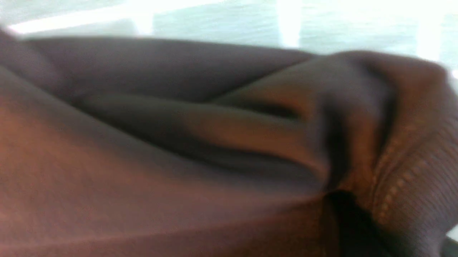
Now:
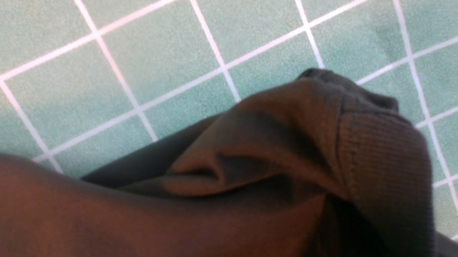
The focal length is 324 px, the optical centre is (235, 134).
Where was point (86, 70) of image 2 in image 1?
out of view
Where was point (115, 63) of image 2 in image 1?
out of view
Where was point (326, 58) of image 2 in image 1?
out of view
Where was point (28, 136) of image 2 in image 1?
out of view
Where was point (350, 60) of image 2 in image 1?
out of view
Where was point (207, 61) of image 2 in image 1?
out of view
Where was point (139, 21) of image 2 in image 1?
out of view
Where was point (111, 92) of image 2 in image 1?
out of view
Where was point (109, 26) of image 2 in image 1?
out of view
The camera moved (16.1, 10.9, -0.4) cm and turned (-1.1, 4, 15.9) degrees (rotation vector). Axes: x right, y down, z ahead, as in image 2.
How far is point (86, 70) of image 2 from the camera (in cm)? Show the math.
Same point in image 1: out of view, so can't triangulate
Depth ≈ 15.2 cm
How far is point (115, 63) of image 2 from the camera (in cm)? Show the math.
Same point in image 1: out of view, so can't triangulate
Depth ≈ 15.4 cm
